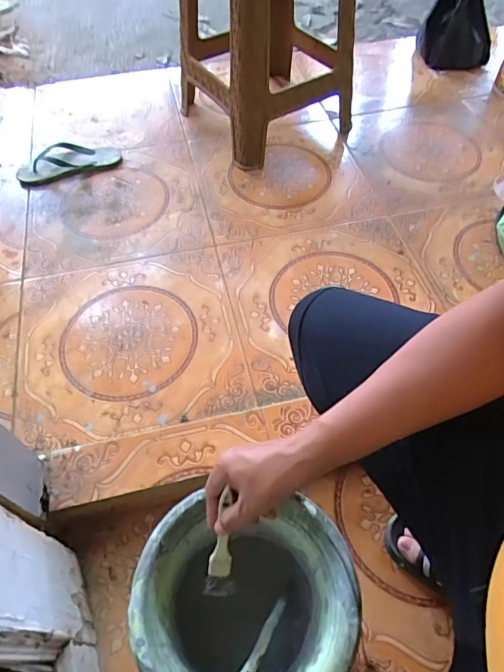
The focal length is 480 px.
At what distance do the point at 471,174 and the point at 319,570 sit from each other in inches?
37.76

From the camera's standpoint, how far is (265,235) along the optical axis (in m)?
1.027

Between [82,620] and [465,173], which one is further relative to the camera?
[465,173]

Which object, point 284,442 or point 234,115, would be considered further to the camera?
point 234,115

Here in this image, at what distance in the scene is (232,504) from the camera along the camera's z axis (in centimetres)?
50.5

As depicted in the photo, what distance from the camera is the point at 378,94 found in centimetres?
133.0

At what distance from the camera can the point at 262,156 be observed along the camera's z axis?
114.1 centimetres

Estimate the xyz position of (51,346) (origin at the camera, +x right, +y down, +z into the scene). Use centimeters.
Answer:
(-36.5, 1.8, 87.7)

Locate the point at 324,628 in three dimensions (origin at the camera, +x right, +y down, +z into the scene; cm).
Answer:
(8.4, 34.0, 58.0)

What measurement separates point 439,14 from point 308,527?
1419 millimetres

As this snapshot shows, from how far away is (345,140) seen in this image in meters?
1.220

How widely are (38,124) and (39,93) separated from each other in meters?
0.168

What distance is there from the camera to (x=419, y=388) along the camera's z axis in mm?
423

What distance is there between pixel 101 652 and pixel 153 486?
0.209 metres

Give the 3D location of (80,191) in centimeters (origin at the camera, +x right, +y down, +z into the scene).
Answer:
(-40.8, -34.5, 112.4)

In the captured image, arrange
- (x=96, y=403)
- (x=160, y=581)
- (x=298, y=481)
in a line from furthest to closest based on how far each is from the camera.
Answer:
(x=96, y=403)
(x=160, y=581)
(x=298, y=481)

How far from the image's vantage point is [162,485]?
0.713 metres

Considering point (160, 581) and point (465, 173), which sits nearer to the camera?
point (160, 581)

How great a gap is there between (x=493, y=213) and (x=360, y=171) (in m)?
0.311

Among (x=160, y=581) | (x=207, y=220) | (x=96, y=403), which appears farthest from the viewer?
(x=207, y=220)

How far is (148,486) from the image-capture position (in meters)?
0.708

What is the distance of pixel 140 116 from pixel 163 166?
0.262 m

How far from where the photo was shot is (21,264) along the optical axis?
99.4 centimetres
